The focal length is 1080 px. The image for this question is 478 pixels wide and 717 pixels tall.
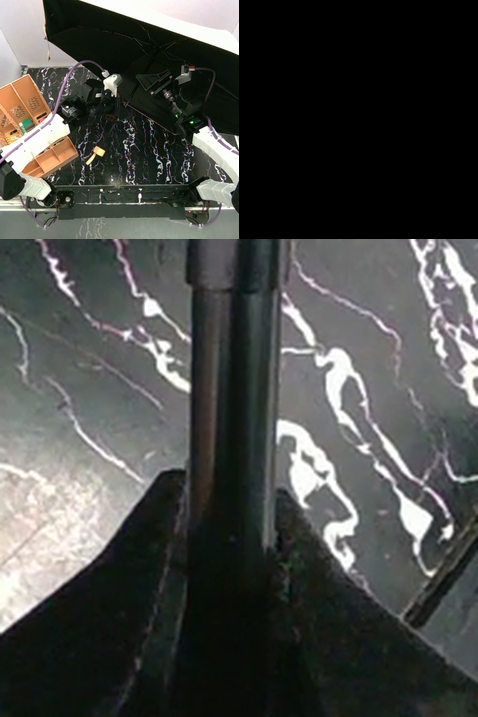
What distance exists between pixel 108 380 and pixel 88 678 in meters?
0.33

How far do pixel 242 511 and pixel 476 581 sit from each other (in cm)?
41.0

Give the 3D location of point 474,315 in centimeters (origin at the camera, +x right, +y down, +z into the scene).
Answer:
(11.2, -7.8, 50.6)

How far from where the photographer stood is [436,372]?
19.41 inches

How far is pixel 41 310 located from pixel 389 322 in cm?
16.4

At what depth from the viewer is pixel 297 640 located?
0.298 ft

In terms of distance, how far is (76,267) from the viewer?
0.40m

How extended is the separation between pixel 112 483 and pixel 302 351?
10.3cm

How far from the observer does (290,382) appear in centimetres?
45.2

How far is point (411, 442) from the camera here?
48.5cm

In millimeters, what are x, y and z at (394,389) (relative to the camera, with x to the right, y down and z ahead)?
(70, -40, 481)

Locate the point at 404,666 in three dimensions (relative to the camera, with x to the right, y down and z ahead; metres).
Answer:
(0.013, 0.014, 0.086)

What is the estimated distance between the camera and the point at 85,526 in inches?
15.91

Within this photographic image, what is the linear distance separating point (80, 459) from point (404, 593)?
163 mm

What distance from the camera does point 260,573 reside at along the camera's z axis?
0.350ft

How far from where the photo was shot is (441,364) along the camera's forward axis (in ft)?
1.63

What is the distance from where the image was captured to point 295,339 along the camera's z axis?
1.488ft
